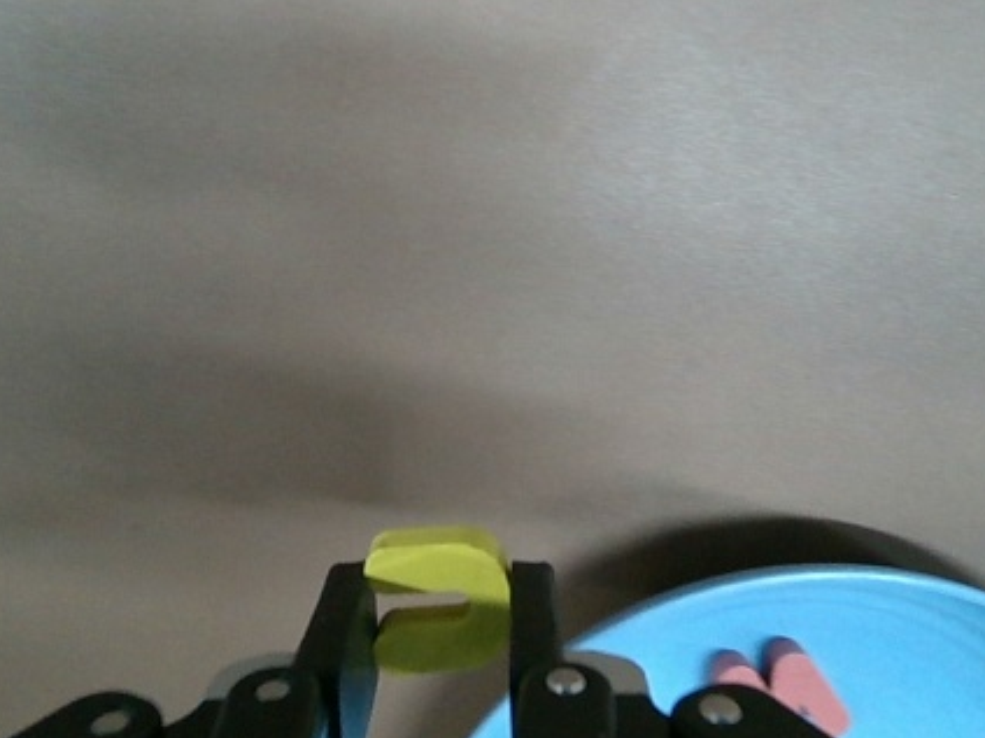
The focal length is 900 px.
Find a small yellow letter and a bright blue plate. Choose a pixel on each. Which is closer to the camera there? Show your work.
Small yellow letter: at (436, 566), depth: about 14.6 cm
Bright blue plate: at (916, 708), depth: about 22.9 cm
Depths: 14.6 < 22.9
Closer to the camera: small yellow letter
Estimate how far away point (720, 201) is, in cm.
21.0
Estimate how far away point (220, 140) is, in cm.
20.5
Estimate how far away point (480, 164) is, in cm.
20.7
